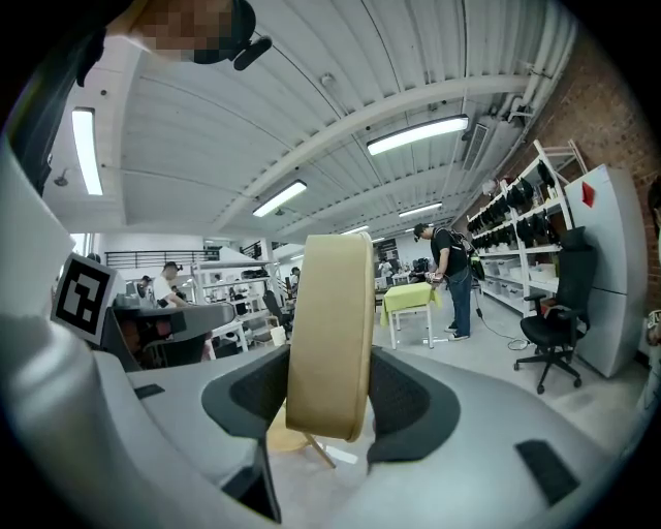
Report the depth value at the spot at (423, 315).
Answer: I'd estimate 2.801 m.
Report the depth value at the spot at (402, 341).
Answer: I'd estimate 2.026 m.
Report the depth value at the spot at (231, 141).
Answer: I'd estimate 1.271 m.
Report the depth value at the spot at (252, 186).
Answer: I'd estimate 2.117 m.
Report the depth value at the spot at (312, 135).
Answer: I'd estimate 1.522 m.
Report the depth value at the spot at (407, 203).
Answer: I'd estimate 4.127 m.
